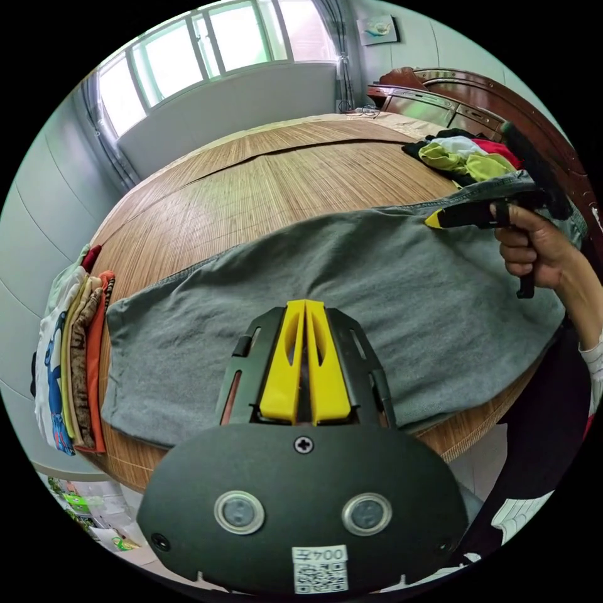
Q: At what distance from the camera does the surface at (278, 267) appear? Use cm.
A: around 21.8 centimetres
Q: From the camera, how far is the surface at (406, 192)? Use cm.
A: around 30.5 centimetres
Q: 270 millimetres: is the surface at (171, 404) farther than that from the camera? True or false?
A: false
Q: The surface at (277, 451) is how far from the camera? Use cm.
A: around 4.3 centimetres
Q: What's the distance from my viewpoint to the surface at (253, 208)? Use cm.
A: around 32.5 centimetres
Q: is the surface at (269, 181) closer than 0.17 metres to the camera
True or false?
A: false
